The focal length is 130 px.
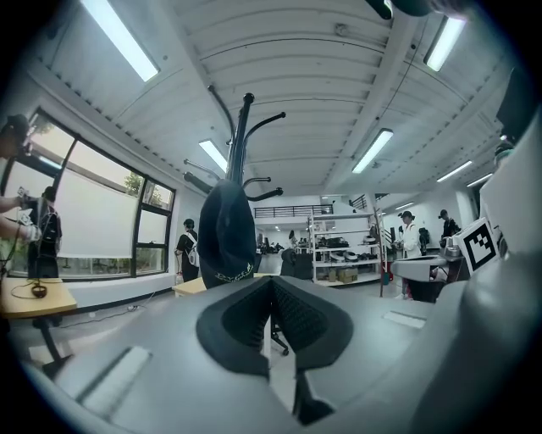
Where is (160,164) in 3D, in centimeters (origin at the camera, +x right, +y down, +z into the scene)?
(-236.5, -111.6, 220.2)

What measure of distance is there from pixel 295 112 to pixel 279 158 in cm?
107.2

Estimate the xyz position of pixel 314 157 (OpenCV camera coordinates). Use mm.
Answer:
(931, -1190, 2388)

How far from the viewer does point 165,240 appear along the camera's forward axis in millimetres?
2731

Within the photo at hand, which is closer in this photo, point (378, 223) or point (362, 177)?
point (378, 223)

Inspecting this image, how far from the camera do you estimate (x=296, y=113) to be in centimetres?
144.6

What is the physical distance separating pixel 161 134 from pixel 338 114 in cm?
278.7

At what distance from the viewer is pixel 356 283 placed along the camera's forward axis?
260.8 cm

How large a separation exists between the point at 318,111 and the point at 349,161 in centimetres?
125.8

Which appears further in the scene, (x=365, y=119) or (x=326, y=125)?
(x=326, y=125)

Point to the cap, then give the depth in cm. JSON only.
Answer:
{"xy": [225, 239], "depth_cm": 21.5}

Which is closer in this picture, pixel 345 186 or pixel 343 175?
pixel 343 175

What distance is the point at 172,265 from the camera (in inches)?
103.91

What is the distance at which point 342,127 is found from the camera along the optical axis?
159.6 cm

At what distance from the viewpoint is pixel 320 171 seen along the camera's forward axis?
2915 mm

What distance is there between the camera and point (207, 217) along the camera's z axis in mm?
214

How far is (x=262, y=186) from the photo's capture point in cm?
386.2

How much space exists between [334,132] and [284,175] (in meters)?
1.63
